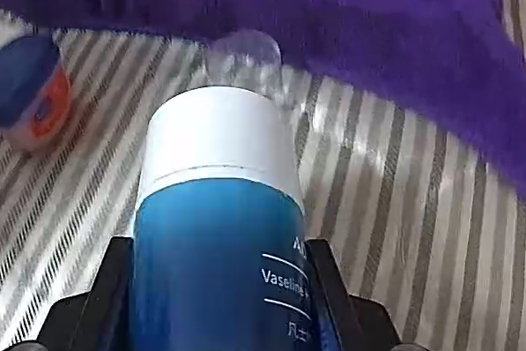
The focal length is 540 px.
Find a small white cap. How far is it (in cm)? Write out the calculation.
Position in the image: (215, 131)
Edges: (145, 145), (293, 149)
Size in the image = √((293 - 145)² + (149 - 145)²) = 148 px
Real size ≈ 3.0 cm
Distance from the camera = focal length · real size / size in the image = 540 · 3.0 / 148 = 10.9 cm
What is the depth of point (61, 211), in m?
0.178
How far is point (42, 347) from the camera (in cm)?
7.6
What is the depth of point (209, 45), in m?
0.210
